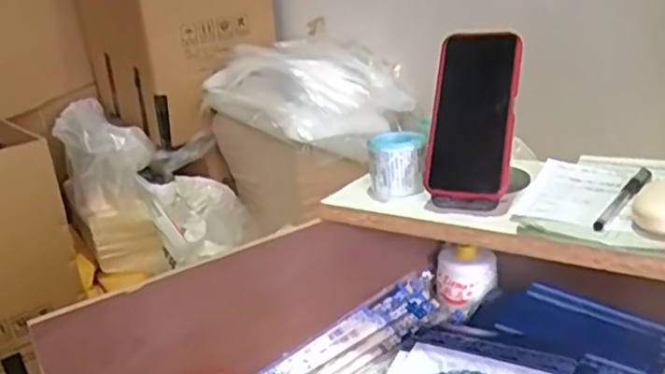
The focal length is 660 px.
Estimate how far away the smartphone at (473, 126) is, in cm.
64.1
